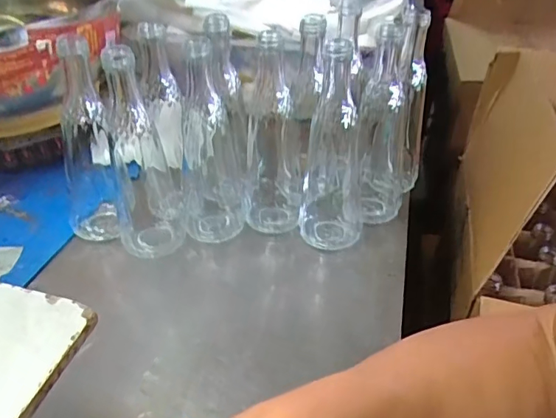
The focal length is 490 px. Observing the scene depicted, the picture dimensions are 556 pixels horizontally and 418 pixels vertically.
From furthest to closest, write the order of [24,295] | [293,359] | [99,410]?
[293,359], [99,410], [24,295]

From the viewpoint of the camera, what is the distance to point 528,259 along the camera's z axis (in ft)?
2.257

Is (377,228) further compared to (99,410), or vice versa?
(377,228)

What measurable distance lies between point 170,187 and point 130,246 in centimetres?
7.6

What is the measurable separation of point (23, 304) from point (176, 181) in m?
0.256

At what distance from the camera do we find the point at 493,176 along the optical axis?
2.892 feet

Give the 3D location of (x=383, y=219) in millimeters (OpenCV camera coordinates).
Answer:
(124, 13, 581)

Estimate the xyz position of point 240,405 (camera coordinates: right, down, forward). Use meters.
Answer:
(-0.029, 0.155, 0.388)

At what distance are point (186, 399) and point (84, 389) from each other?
0.274ft

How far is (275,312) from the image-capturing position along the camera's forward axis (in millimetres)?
465

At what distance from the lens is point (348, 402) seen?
22.1 centimetres

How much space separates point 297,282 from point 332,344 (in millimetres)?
79

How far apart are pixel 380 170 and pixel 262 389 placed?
0.328m

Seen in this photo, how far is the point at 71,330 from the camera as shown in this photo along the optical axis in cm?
30.0

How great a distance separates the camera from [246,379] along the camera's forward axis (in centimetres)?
40.4

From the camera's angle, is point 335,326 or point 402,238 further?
point 402,238

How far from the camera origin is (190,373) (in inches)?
16.33

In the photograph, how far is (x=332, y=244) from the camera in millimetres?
538

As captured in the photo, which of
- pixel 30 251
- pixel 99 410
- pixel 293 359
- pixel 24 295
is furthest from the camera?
pixel 30 251

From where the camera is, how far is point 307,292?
490 millimetres

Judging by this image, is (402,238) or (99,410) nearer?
(99,410)

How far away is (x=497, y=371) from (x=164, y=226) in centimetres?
38.2

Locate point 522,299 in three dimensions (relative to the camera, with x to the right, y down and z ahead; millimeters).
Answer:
(308, 114, 622)
